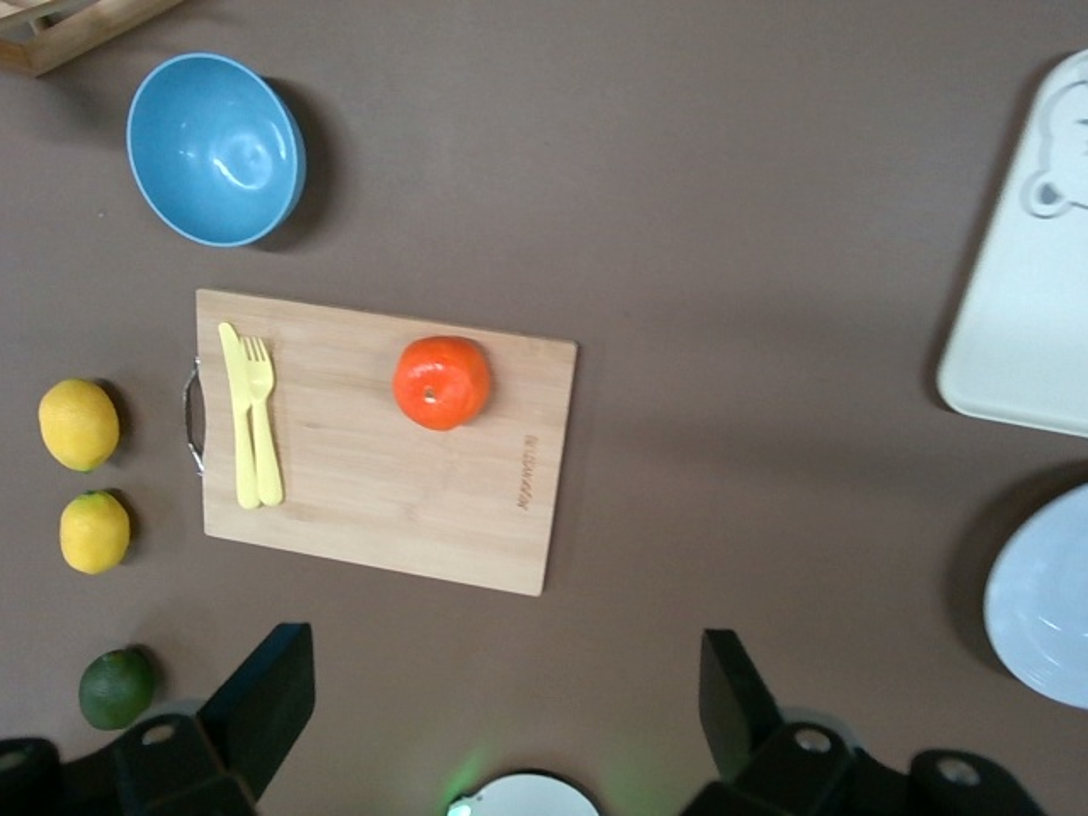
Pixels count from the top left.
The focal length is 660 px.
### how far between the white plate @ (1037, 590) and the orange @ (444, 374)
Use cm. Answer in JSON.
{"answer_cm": 52.5}

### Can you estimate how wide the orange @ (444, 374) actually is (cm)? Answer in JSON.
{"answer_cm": 7.5}

